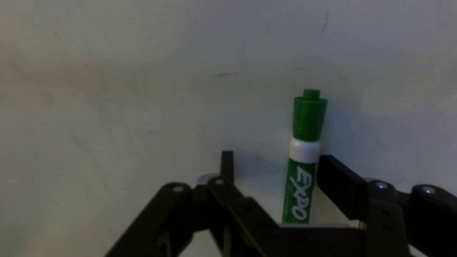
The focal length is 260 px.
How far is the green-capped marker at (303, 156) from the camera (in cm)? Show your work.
True size ≈ 1.6 cm
Edge pixels: (289, 155), (318, 158)
Size in the image = √((318 - 289)² + (158 - 155)²) = 29 px
Distance = focal length · true size / size in the image = 260 · 1.6 / 29 = 14.3 cm
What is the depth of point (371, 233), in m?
0.082
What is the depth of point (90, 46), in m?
0.155
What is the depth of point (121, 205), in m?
0.182
